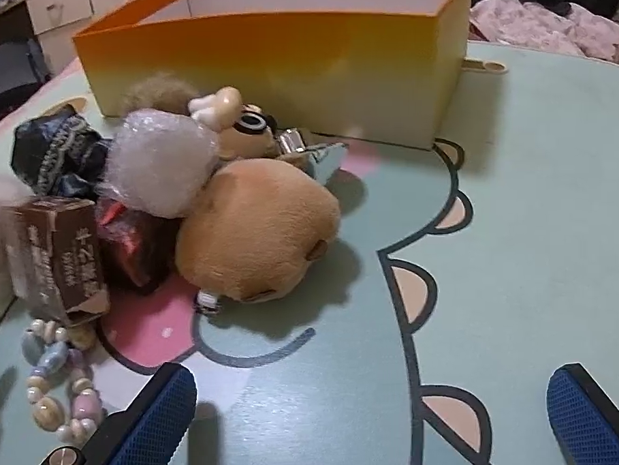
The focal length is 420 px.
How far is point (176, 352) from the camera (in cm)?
12.3
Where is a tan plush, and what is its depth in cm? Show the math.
Location: (263, 219)
Opposite edges: (214, 294), (297, 169)
Span in pixels = √((297 − 214)² + (294 − 169)²) = 150 px
Actual span ≈ 4.7 cm
Depth = focal length × actual span ÷ span in pixels = 420 × 4.7 ÷ 150 = 13.2 cm
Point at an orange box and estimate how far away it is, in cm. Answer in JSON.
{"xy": [358, 50], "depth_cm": 16.3}
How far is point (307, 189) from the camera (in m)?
0.13
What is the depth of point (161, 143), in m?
0.11
